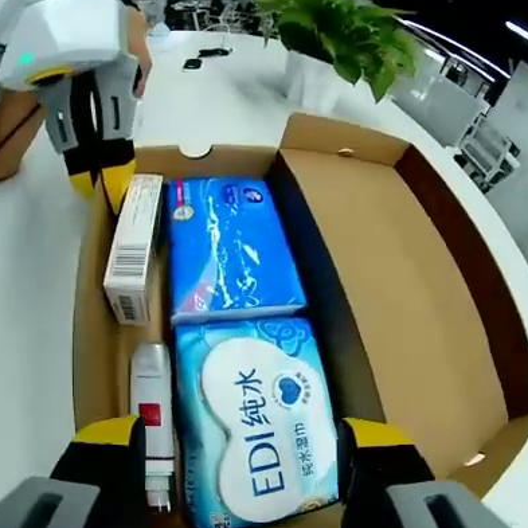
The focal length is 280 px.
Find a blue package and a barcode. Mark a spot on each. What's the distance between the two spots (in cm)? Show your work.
Blue package: at (231, 261), depth: about 20.7 cm
Barcode: at (130, 255), depth: about 18.8 cm
Offset in the image plane: about 7.0 cm
Depth offset = 20.7 - 18.8 = 1.9 cm
Distance = sqrt(offset in the image plane^2 + depth offset^2) = sqrt(7.0^2 + 1.9^2) = 7.3 cm
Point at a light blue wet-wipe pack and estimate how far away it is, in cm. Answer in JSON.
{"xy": [255, 409], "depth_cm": 15.6}
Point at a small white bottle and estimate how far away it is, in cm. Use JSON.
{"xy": [151, 362], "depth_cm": 19.0}
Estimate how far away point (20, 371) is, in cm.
19.2
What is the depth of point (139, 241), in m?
0.195
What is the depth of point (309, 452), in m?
0.146
